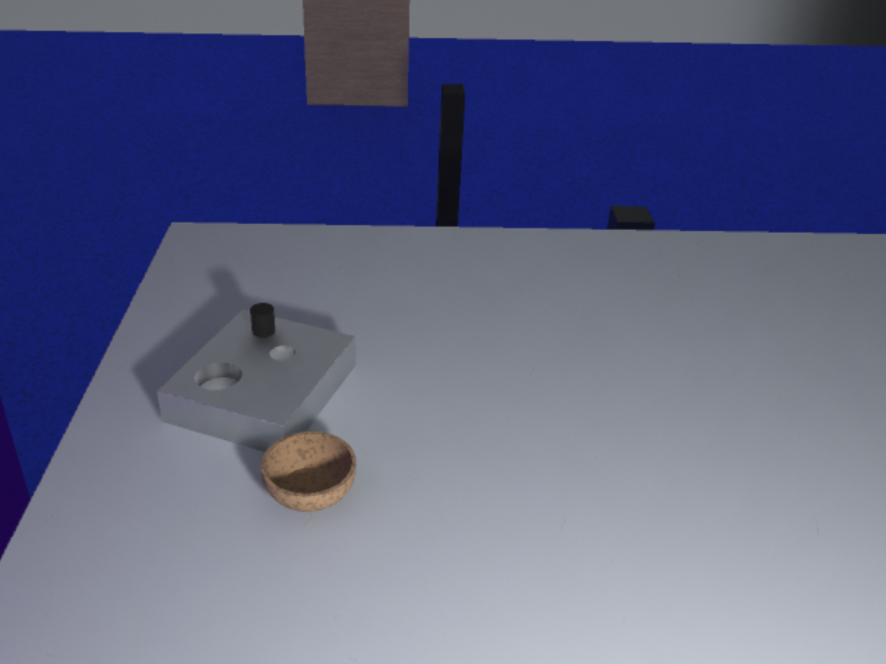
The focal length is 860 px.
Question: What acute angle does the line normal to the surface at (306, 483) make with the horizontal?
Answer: 90°

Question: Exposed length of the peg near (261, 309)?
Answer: 2.5 centimetres

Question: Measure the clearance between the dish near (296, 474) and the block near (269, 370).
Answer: 0.7 centimetres

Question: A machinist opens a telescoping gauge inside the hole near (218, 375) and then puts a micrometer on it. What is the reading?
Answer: 4.1 centimetres

